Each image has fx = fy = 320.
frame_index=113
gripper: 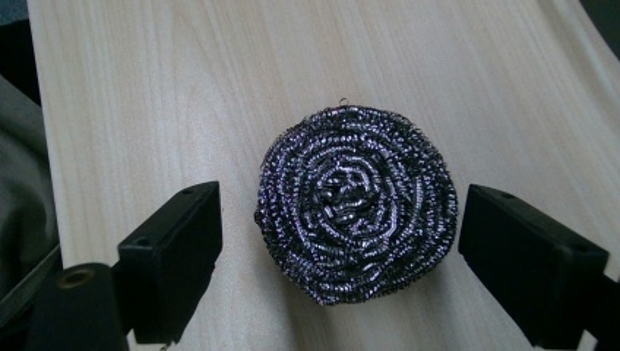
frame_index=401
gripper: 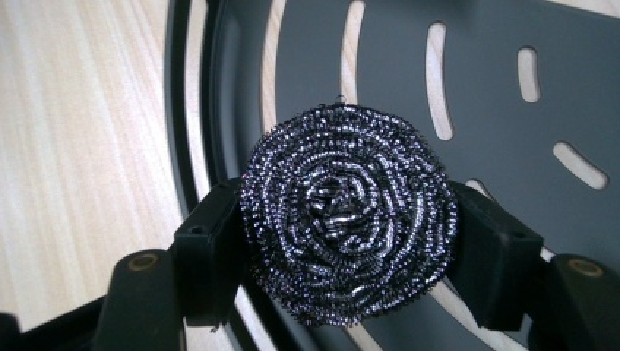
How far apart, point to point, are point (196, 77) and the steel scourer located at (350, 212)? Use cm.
~12.8 cm.
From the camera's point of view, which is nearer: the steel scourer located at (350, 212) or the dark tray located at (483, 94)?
The steel scourer.
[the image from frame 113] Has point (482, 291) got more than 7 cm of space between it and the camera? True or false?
True.
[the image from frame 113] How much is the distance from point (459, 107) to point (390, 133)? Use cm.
~5.3 cm.
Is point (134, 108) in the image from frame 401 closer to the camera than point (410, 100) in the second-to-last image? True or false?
False.
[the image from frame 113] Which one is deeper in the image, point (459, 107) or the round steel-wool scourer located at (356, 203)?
Point (459, 107).
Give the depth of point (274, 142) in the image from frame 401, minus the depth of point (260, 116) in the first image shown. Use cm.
-5.3 cm.
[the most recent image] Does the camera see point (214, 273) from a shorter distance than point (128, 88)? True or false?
True.
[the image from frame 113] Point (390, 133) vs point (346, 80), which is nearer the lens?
Point (390, 133).
